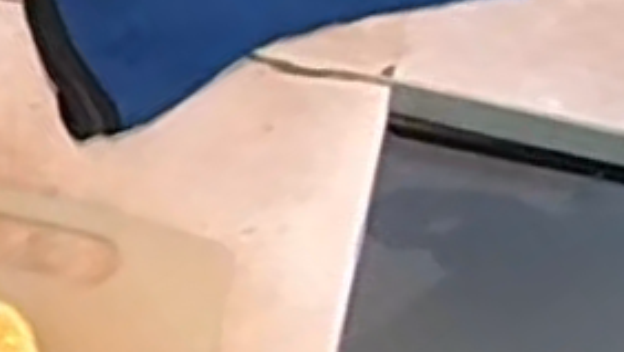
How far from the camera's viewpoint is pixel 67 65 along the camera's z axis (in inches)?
23.51

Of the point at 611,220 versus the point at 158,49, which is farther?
the point at 611,220

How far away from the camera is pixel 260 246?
1.953ft

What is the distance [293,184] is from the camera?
60.3cm

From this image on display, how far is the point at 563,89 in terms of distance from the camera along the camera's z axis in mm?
607

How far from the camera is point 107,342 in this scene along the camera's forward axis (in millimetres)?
576

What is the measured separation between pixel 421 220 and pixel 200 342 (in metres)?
0.255

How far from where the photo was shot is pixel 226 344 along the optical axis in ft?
1.891

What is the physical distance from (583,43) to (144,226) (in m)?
0.199

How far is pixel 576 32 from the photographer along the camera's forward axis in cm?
61.7

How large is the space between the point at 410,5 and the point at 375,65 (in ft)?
0.096

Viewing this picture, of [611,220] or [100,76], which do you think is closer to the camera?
[100,76]

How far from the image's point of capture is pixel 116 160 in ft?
1.960

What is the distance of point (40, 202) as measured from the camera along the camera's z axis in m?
0.591

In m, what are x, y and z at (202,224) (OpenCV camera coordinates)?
(-0.045, 0.020, 0.595)

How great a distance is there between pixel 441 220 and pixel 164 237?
24.4 centimetres

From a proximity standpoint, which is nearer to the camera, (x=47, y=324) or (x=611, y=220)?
(x=47, y=324)

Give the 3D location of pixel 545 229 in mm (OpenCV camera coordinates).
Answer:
(124, 28, 782)

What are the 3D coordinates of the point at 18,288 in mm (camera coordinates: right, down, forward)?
(-117, 45, 580)

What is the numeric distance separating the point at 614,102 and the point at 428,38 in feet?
0.264

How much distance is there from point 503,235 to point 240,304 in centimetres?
25.7
